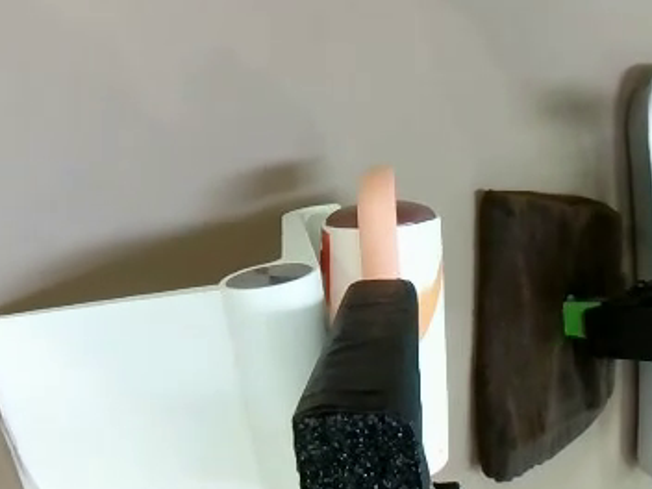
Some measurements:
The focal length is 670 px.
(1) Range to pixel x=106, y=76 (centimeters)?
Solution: About 21.5 centimeters
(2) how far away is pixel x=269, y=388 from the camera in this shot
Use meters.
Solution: About 0.163 meters
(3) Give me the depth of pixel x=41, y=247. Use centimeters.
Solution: About 20.4 centimeters
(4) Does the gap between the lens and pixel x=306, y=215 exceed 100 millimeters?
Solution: Yes
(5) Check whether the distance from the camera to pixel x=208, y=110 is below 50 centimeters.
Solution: Yes
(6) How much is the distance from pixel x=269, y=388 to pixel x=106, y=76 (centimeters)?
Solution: About 12.2 centimeters
